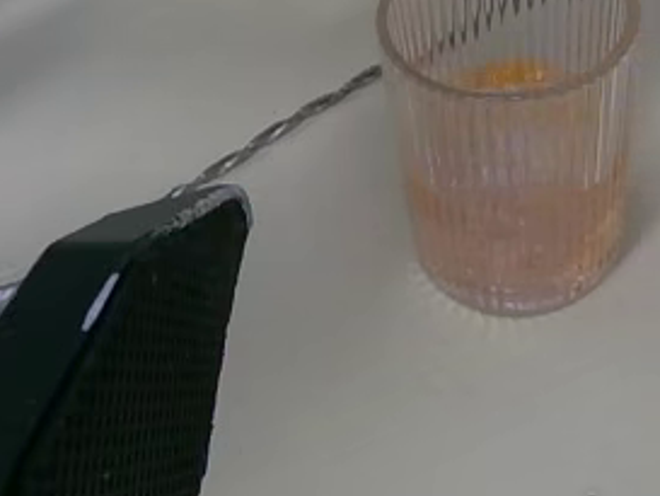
A straight line from the surface at column 139, row 148 to the surface at column 201, row 39 would be 6 cm long.
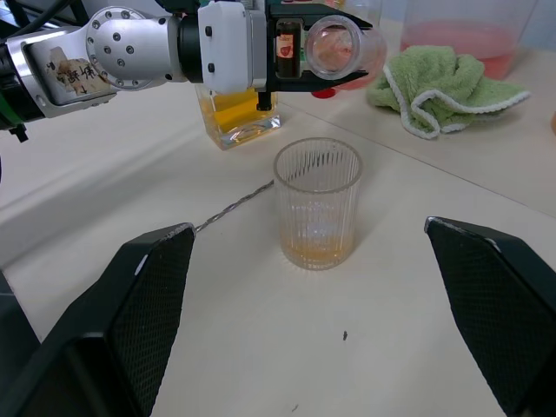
A straight line from the juice bottle at column 334, row 49 to the surface at column 275, row 307 would be 20 cm long.
